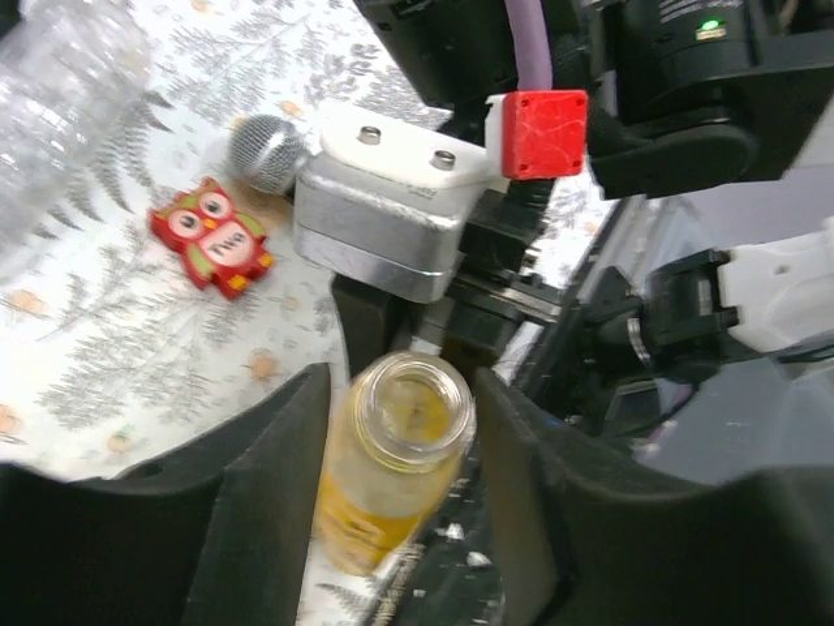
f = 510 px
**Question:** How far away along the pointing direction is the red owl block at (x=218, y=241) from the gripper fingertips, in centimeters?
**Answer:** 15.7

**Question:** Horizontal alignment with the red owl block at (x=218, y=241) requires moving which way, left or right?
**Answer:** left

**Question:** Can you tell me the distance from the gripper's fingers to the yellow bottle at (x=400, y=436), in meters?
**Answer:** 0.016

